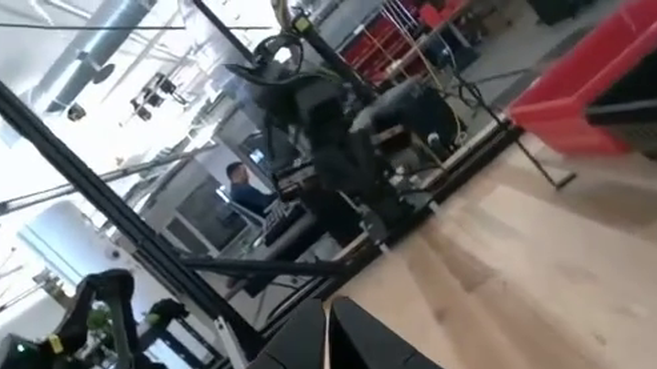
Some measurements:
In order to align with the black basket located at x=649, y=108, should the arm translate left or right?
Should be right.

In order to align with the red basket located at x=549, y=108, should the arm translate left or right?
Should be right.

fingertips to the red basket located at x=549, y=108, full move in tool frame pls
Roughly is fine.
It's 22 cm right, 3 cm up and 30 cm forward in the gripper's frame.

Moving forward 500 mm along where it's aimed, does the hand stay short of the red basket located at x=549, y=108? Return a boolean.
False

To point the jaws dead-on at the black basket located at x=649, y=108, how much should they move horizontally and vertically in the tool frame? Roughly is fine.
You'd move 22 cm right and 4 cm up.

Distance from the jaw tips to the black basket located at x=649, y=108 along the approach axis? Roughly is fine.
19 cm forward.

